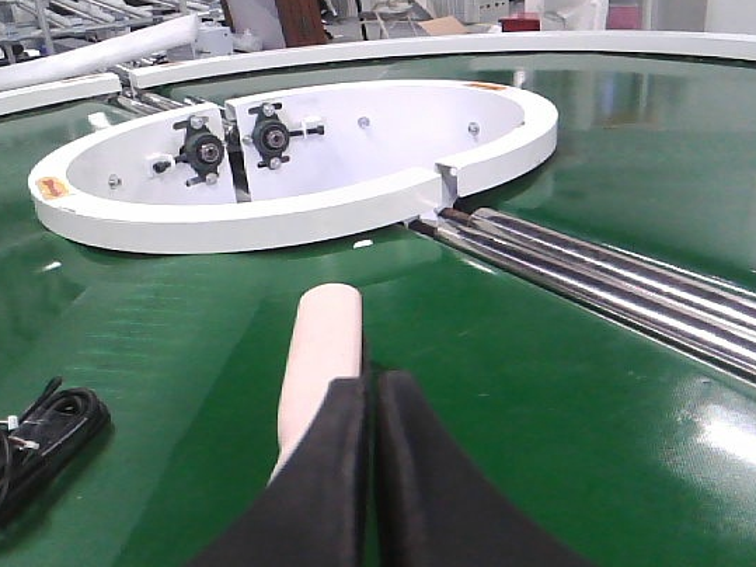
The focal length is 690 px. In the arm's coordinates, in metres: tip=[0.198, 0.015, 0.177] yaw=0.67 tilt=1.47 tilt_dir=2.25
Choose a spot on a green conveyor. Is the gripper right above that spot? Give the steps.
Green conveyor: at (669, 470)
Spot straight below the gripper: below the picture
Gap right in the picture ≈ 0.133 m
Gap up in the picture ≈ 0.159 m
Picture right, in the arm's axes = (cos(yaw), sin(yaw)) = (cos(0.67), sin(0.67)) = (0.784, 0.621)
Picture up, in the arm's axes = (-sin(yaw), cos(yaw)) = (-0.621, 0.784)
Move = gap right · picture right + gap up · picture up = 0.133 · (0.784, 0.621) + 0.159 · (-0.621, 0.784) = (0.006, 0.207) m
New position = tip + move = (0.198, 0.015) + (0.006, 0.207) = (0.204, 0.222) m
Distance to move = √(0.006² + 0.207²) = 0.207 m
Lined up (within 0.02 m)? 0.207 ≥ 0.02, so no
